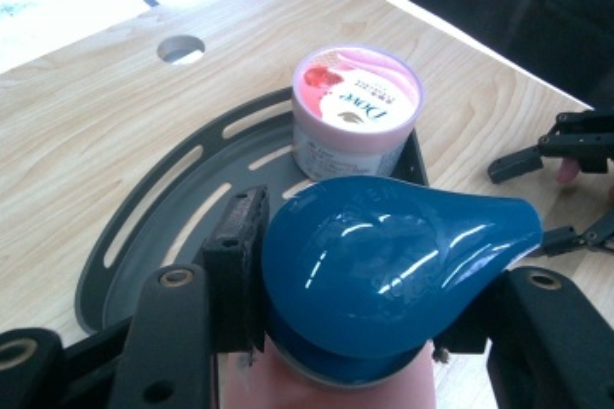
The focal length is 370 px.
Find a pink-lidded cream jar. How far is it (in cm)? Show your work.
Position in the image: (357, 89)
Opposite edges: (294, 113), (418, 113)
Apparent span = 418 - 294 = 124 px
Actual span ≈ 8.8 cm
Distance = focal length × actual span / apparent span = 370 × 8.8 / 124 = 26.3 cm
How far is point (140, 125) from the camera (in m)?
0.332
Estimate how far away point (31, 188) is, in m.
0.290
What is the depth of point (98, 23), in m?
1.389
